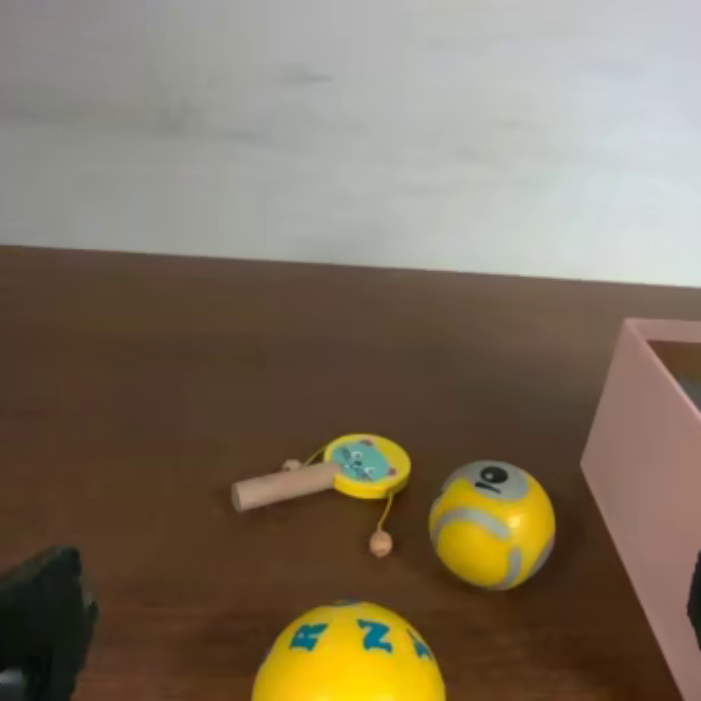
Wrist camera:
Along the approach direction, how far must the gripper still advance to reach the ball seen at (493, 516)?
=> About 14.4 cm.
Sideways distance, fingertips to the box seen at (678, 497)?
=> 12.2 cm to the right.
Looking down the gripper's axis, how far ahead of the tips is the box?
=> About 14.6 cm.
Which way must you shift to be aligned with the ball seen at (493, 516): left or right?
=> Right.
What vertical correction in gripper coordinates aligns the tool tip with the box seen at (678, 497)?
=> 10.4 cm down.
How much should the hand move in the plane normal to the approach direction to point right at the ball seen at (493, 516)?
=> 4.2 cm to the right, then 11.3 cm down.
